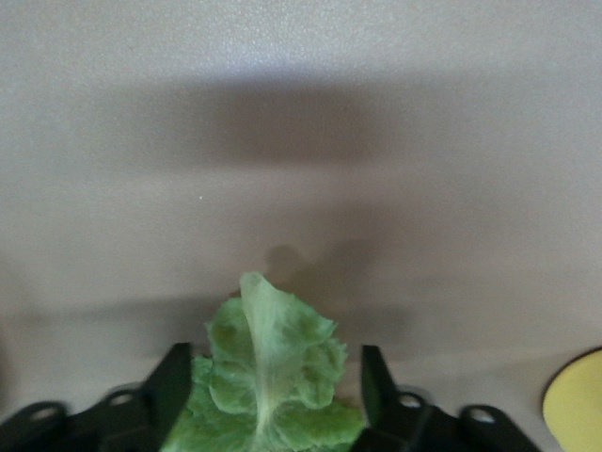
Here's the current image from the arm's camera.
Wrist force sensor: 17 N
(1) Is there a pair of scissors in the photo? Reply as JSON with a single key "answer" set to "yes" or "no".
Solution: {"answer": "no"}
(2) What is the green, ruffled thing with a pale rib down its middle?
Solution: A lettuce leaf, by the look of it
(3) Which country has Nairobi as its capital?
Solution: Kenya
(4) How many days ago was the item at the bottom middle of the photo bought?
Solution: The photo can't show when it was bought, so I can't tell.
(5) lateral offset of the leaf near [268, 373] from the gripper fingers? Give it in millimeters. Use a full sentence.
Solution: The lateral offset of the leaf near [268, 373] from the gripper fingertips is 4 mm left.
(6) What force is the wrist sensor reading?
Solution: 17 N
